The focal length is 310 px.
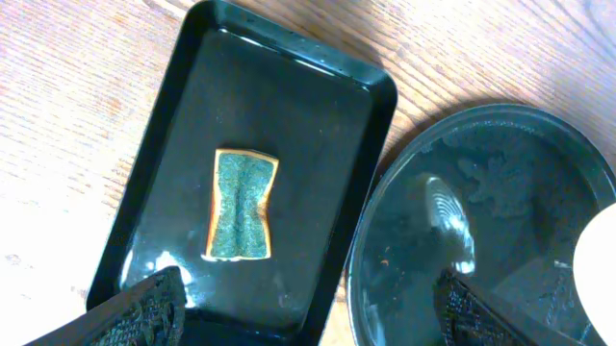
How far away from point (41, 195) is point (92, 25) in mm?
148

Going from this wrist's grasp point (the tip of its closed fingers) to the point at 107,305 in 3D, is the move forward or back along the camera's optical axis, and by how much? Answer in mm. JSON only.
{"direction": "back", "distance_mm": 27}

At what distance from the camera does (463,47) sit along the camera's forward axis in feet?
1.114

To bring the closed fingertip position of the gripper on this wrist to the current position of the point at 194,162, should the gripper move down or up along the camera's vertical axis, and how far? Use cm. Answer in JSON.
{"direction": "up", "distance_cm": 4.3}

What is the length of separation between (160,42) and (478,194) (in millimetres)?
354

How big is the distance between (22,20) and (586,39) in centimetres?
58.3

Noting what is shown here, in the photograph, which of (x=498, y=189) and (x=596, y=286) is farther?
(x=498, y=189)

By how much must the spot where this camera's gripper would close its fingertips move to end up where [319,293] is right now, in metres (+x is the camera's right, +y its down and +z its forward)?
(0.009, 0.081, 0.203)

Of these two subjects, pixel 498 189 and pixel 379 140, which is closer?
pixel 379 140

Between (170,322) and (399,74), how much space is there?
30.7 centimetres

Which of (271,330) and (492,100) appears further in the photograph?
(492,100)

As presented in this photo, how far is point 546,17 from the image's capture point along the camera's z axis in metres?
0.363

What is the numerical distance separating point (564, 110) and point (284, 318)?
15.82 inches

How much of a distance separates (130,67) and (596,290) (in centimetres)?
44.8

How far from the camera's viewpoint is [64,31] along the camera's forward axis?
0.256 metres

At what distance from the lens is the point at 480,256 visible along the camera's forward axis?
34.7 cm

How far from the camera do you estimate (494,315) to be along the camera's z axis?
0.067 metres

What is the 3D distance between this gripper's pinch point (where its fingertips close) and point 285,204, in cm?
20.2

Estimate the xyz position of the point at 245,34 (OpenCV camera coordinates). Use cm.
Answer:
(-5.8, -12.6, 28.0)

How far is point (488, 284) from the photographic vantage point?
0.350 meters

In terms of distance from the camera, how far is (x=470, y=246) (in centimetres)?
34.3

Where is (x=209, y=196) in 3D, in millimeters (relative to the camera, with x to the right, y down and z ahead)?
(-91, 21, 281)

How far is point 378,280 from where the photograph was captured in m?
0.320

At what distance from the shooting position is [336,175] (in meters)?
0.307

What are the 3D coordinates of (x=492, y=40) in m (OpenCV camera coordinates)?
(0.204, -0.149, 0.347)
